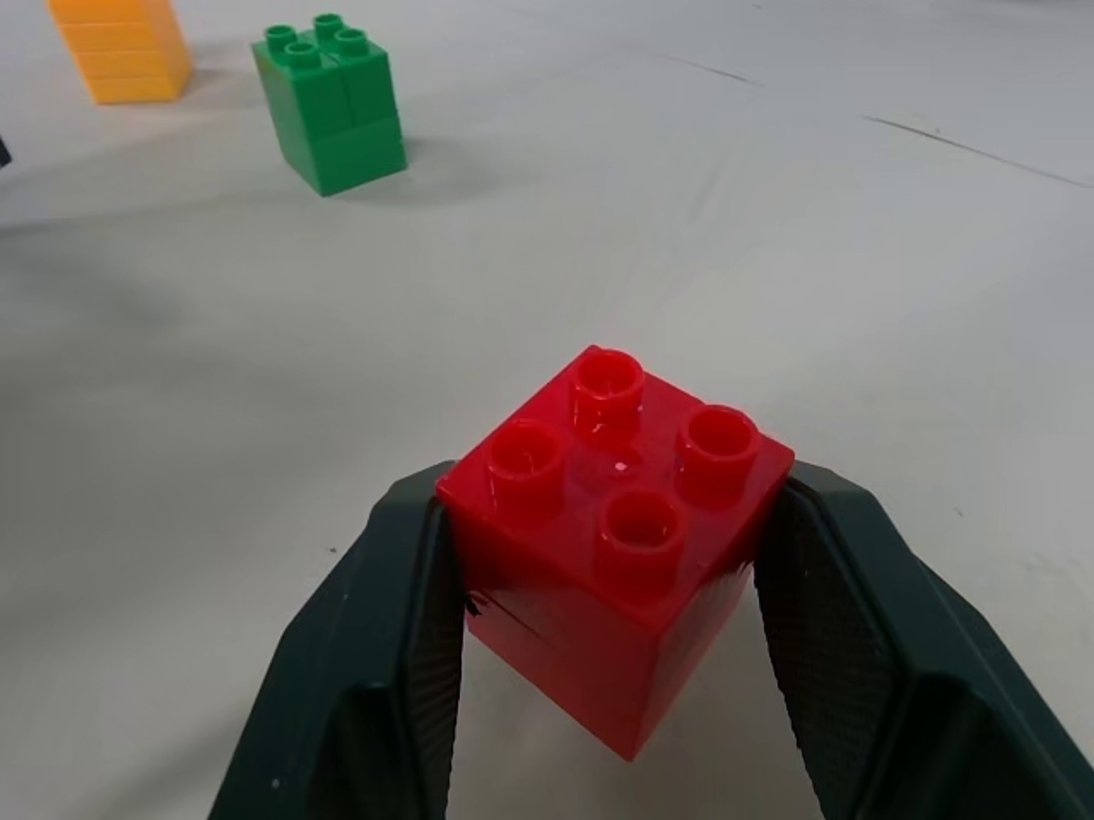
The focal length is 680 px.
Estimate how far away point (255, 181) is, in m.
0.221
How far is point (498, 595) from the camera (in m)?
0.086
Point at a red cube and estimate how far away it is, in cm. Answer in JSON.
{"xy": [609, 511], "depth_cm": 7.2}
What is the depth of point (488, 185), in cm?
21.8
